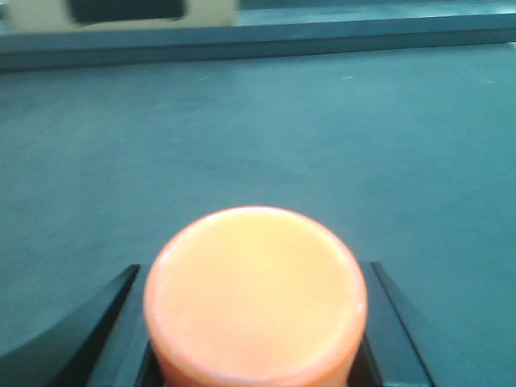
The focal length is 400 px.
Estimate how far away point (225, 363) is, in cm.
7.3
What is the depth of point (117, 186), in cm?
59.7
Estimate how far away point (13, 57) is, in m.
0.801
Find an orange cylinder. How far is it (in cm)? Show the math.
Pixel: (255, 302)
Edge pixels: (144, 296), (366, 296)
Size in pixels = 366 - 144 = 222 px
Actual size ≈ 4.7 cm
Depth = focal length * actual size / size in pixels = 400 * 4.7 / 222 = 8.5 cm
